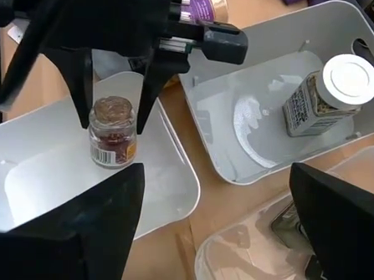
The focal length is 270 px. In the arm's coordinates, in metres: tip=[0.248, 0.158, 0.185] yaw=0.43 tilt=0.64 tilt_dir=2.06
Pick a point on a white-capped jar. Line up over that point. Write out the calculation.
White-capped jar: pixel (322, 96)
Spot straight below the gripper: (212, 194)
Offset right in the picture ≈ 0.092 m
Offset up in the picture ≈ 0.076 m
Picture right, in the arm's axes = (cos(yaw), sin(yaw)) = (cos(0.43), sin(0.43)) = (0.909, 0.417)
Picture up, in the arm's axes = (-sin(yaw), cos(yaw)) = (-0.417, 0.909)
Move = offset right × picture right + offset up × picture up = 0.092 × (0.909, 0.417) + 0.076 × (-0.417, 0.909) = (0.052, 0.107) m
Target = tip + move = (0.248, 0.158) + (0.052, 0.107) = (0.300, 0.265) m
Distance to move = √(0.052² + 0.107²) = 0.119 m
Lined up already (within 0.02 m)? 0.119 ≥ 0.02, so no
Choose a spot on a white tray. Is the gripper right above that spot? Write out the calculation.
White tray: pixel (28, 180)
Spot straight below the gripper: (212, 194)
Offset right in the picture ≈ -0.201 m
Offset up in the picture ≈ 0.014 m
Picture right, in the arm's axes = (cos(yaw), sin(yaw)) = (cos(0.43), sin(0.43)) = (0.909, 0.417)
Picture up, in the arm's axes = (-sin(yaw), cos(yaw)) = (-0.417, 0.909)
Move = offset right × picture right + offset up × picture up = -0.201 × (0.909, 0.417) + 0.014 × (-0.417, 0.909) = (-0.189, -0.071) m
Target = tip + move = (0.248, 0.158) + (-0.189, -0.071) = (0.059, 0.087) m
Distance to move = √((-0.189)² + (-0.071)²) = 0.202 m
Lined up (within 0.02 m)? 0.202 ≥ 0.02, so no
